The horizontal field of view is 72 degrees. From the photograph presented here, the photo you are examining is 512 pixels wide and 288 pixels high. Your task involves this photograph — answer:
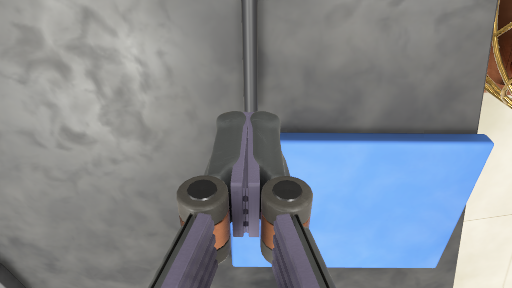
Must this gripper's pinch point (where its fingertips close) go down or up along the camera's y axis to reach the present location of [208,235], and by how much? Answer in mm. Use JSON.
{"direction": "down", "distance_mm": 19}

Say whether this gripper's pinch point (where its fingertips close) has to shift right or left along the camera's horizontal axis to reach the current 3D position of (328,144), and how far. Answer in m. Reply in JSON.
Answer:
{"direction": "right", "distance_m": 0.067}

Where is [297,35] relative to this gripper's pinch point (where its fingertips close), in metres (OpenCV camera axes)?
(0.036, -0.089, 0.139)

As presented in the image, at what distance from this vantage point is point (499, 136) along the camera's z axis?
1.26 metres

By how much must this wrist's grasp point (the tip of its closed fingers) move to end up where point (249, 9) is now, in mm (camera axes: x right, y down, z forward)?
(-2, -101, 116)

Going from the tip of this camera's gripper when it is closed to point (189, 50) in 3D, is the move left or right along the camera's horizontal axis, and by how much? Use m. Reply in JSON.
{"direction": "left", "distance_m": 0.050}

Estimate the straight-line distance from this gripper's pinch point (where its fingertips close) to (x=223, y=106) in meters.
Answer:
0.18

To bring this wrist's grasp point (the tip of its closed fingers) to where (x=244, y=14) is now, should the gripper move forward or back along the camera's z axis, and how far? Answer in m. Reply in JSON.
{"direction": "forward", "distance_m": 0.119}

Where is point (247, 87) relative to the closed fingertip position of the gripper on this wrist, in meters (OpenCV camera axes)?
(-0.004, -0.051, 0.152)

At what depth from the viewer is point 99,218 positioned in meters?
0.39

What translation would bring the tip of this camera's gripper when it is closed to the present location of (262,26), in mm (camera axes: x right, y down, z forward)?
(8, -95, 135)

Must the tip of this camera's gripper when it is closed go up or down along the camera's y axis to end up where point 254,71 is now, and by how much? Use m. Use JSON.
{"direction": "up", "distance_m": 0.062}

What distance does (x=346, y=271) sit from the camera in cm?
44.5

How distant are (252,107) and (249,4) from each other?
0.08 meters

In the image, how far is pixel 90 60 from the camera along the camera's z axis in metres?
0.29

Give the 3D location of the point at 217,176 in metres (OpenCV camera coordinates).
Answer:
(-0.012, 0.010, 0.108)

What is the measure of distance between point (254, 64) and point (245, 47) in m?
0.01

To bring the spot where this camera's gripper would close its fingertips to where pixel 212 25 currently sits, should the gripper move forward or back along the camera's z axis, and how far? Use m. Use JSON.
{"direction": "forward", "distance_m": 0.135}

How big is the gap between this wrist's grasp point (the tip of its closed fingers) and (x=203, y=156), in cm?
21.2
